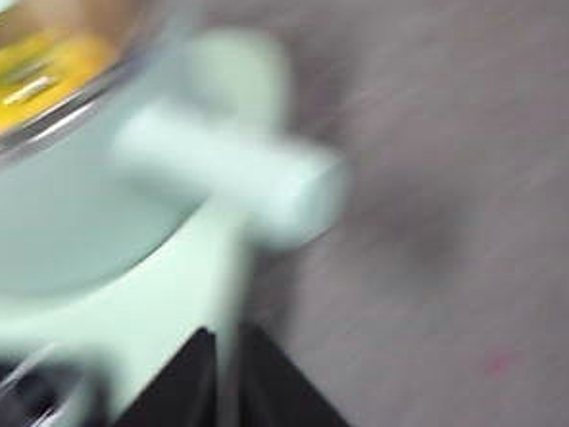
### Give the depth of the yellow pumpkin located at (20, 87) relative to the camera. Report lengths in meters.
0.377 m.

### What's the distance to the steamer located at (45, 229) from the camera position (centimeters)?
33.2 cm from the camera.

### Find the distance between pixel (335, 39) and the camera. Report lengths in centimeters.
Pixel (335, 39) sits about 51.2 cm away.

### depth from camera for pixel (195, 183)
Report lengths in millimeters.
It's 312 mm away.

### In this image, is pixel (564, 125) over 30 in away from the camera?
No

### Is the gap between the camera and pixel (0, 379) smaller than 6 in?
No

